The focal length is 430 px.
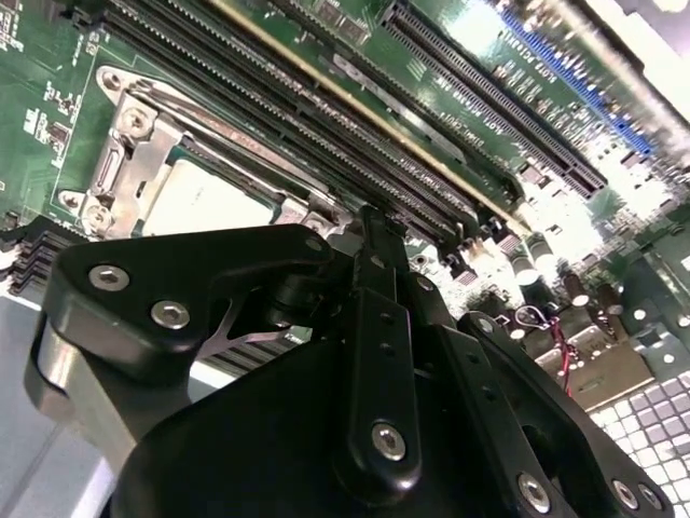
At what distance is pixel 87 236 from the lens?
169 millimetres

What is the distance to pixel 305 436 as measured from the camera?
66 millimetres

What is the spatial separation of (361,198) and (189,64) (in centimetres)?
7.0

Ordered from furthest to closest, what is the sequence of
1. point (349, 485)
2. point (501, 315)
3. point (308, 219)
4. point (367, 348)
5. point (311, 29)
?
point (501, 315), point (308, 219), point (311, 29), point (367, 348), point (349, 485)

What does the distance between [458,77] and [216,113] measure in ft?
0.250

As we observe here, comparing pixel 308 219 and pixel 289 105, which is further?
pixel 308 219

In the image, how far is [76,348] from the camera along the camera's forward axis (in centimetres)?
7.0

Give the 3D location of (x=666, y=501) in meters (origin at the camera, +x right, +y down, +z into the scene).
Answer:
(0.061, 0.046, 0.079)

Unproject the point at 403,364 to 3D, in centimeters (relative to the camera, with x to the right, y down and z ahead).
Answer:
(1.1, 2.1, 8.2)

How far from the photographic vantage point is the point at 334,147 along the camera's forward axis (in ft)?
0.466

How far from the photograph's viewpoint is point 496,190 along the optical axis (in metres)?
0.140

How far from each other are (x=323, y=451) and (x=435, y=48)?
102 mm

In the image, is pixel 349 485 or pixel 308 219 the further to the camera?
pixel 308 219

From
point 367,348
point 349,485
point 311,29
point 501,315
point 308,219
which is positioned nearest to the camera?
point 349,485

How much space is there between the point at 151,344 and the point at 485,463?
56mm

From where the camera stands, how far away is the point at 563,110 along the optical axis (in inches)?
5.20

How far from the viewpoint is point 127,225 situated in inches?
6.38

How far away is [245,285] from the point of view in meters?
0.095

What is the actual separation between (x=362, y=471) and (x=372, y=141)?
0.106 m

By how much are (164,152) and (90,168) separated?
36 mm

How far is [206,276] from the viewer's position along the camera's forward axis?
0.084 metres

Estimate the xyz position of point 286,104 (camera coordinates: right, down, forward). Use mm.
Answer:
(-18, -48, 134)
